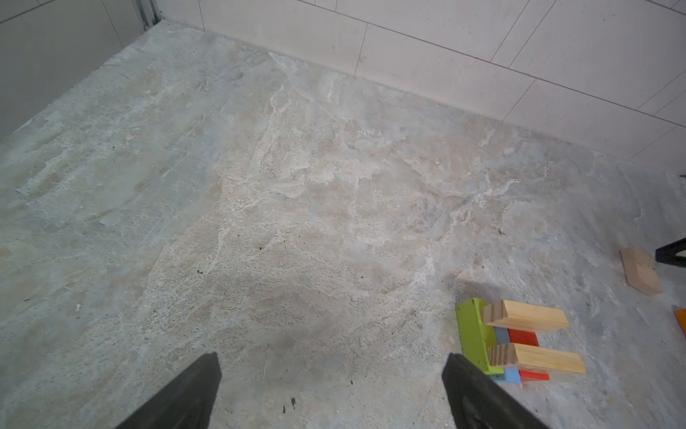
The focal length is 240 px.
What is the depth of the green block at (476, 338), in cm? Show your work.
Physical size ≈ 3.2 cm
Opposite edges: (461, 342), (495, 334)
Apparent size = √((495 − 461)² + (342 − 334)²) = 35 px
Distance = focal length × physical size / apparent size = 240 × 3.2 / 35 = 21.9 cm
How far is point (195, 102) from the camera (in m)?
0.34
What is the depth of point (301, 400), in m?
0.19
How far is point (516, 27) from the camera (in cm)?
40.7
